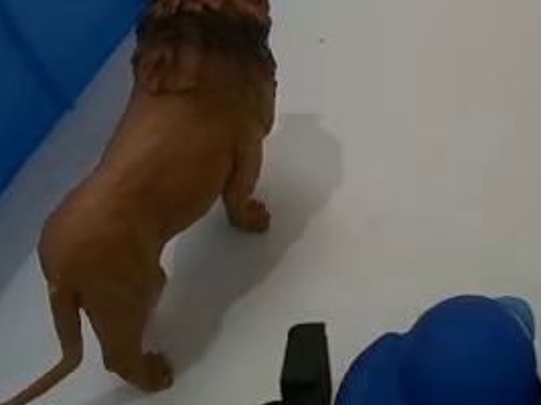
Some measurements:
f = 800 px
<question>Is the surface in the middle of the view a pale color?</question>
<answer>Yes, it's whitish.</answer>
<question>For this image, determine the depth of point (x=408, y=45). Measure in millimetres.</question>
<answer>244</answer>
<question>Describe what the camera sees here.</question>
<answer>A brown lion figurine seen from behind and above stands on a pale surface, with a blue panel at the upper left and a rounded blue object and a black piece at the bottom.</answer>
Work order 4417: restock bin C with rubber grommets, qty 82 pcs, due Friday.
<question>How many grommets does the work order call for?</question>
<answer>82 pcs</answer>
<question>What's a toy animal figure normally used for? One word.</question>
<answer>Play</answer>
